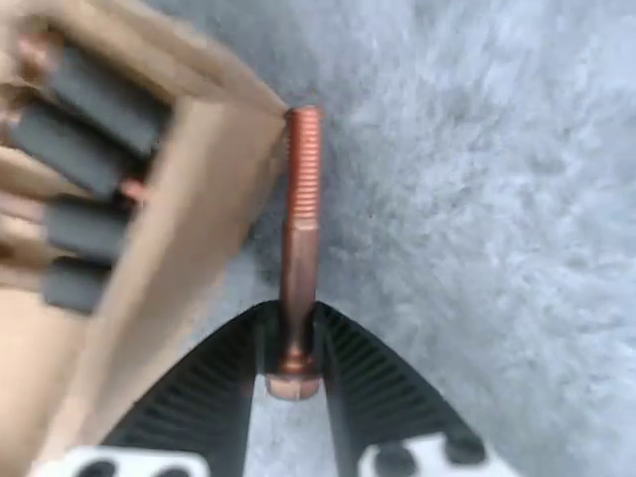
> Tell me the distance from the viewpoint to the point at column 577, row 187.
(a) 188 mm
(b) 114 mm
(b) 114 mm
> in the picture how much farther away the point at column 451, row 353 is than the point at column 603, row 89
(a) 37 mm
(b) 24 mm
(b) 24 mm
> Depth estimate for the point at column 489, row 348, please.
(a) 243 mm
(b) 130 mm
(b) 130 mm
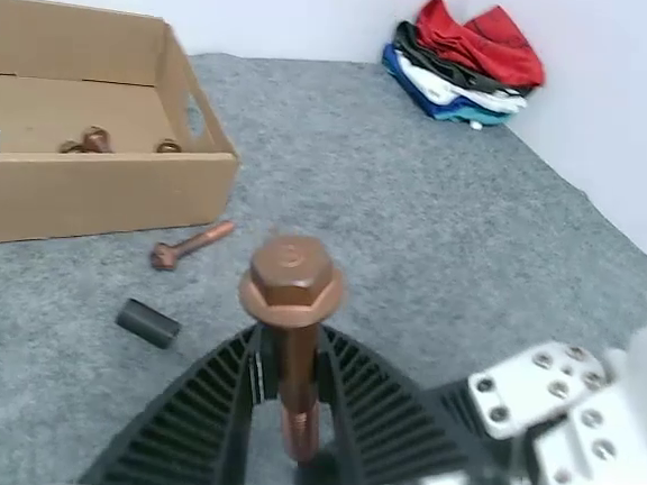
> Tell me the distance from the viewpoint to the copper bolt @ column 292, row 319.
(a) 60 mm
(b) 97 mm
(b) 97 mm
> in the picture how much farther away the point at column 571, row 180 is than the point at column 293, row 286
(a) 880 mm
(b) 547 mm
(b) 547 mm
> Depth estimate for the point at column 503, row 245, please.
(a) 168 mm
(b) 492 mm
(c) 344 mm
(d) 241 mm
(b) 492 mm
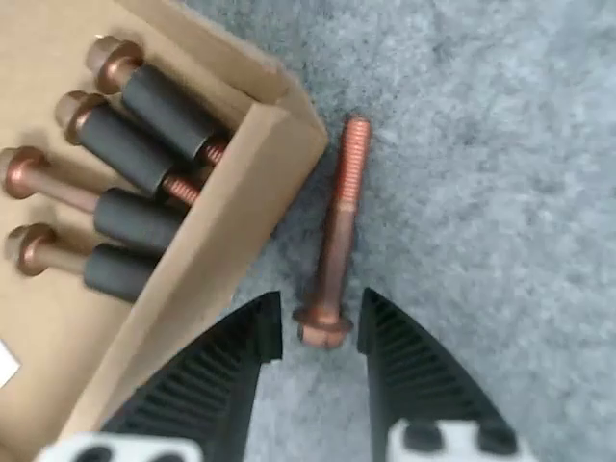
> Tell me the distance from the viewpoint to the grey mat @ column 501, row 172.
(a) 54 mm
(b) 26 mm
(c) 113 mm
(c) 113 mm
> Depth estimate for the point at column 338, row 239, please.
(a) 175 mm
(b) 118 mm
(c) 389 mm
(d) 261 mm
(b) 118 mm
